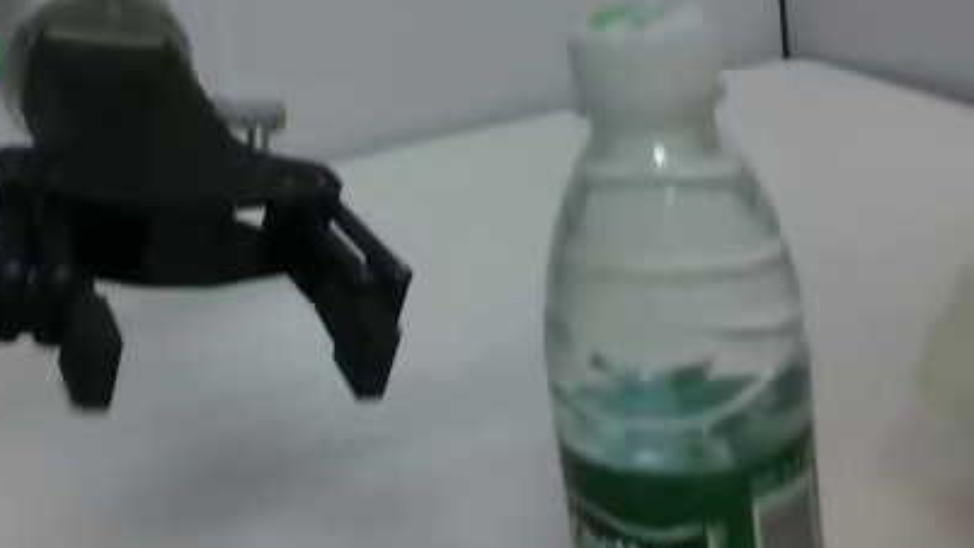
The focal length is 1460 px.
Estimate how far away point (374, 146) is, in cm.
90.6
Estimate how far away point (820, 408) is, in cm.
50.5
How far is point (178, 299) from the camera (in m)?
0.71
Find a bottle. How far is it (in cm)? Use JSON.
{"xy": [682, 406], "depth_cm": 31.2}
